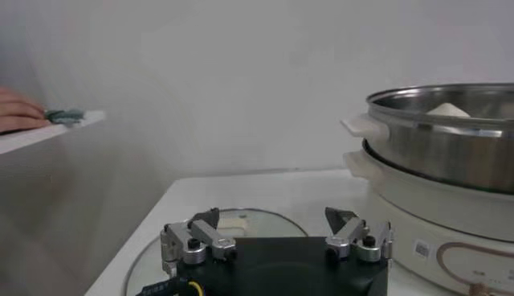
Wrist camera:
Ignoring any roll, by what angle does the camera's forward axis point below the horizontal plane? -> 18 degrees.
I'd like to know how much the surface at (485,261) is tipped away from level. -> 89 degrees.
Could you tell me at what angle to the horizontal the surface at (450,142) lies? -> 89 degrees.
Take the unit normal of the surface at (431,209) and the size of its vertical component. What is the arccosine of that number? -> 86 degrees.
